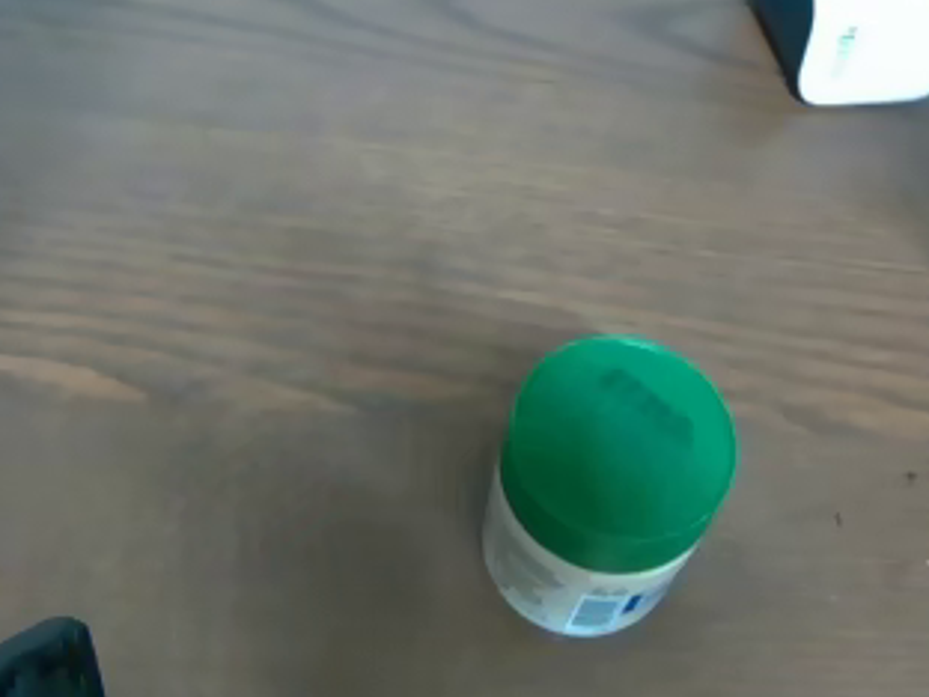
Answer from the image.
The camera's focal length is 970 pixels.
longest extent of the green-lidded jar at (x=614, y=472) = 4 inches.
distance camera to the green-lidded jar at (x=614, y=472) = 10 inches.
